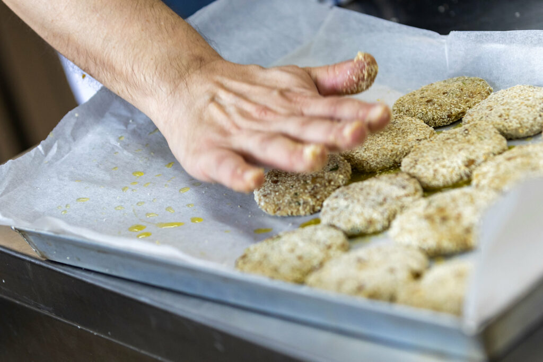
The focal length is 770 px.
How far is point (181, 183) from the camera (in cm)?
74.0
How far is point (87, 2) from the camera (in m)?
0.748
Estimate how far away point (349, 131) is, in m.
0.565
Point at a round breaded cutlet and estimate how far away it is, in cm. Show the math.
Location: (370, 271)
Edge pixels: (306, 281), (427, 263)
Size in the image = sqrt((427 - 306)**2 + (281 - 263)**2) = 122 px
Real size ~ 8.3 cm
Depth = focal length * real size / size in the image = 770 * 8.3 / 122 = 52.4 cm
